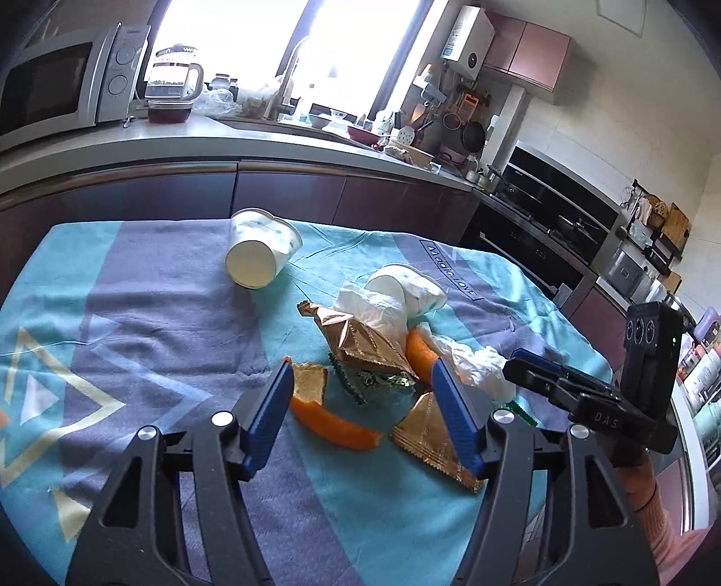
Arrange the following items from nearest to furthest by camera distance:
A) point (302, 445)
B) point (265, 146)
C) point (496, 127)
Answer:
point (302, 445)
point (265, 146)
point (496, 127)

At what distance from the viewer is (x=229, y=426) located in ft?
0.227

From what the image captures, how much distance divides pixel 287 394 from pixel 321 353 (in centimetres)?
12.5

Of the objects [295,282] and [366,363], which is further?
[295,282]

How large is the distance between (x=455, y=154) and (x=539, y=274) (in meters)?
1.026

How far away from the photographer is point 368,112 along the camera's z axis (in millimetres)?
1462

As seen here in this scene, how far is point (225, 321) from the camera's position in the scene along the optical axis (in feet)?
0.710

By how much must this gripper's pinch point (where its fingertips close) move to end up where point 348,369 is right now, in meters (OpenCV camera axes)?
(-0.010, 0.021, 0.063)

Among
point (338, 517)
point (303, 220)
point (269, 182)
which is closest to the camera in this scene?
point (338, 517)

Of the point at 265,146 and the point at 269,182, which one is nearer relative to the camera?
the point at 265,146

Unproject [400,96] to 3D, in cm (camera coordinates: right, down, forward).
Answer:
(23.1, -120.5, 139.5)

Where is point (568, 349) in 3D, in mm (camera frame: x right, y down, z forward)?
(387, 109, 409)

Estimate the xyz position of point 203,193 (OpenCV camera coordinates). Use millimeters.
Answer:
(-327, -201, 475)

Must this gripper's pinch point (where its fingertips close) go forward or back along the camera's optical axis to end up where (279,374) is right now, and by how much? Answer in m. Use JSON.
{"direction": "back", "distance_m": 0.026}

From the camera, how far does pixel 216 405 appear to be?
15.5cm

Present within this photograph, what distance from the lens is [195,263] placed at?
0.255m

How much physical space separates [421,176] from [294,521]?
1.110 m

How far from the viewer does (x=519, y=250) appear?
1391 mm

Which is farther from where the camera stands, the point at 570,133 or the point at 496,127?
the point at 496,127

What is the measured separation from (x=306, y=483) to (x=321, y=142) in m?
0.777

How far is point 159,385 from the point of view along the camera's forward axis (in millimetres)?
145

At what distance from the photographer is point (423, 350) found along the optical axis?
0.773 feet

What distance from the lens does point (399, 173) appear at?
0.913m

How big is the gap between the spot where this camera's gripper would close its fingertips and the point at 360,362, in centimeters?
3.3

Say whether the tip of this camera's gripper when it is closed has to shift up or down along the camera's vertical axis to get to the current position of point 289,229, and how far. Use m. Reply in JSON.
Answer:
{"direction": "up", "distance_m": 0.104}

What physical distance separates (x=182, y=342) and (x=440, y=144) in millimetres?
2099

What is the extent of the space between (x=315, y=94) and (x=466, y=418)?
1350 millimetres
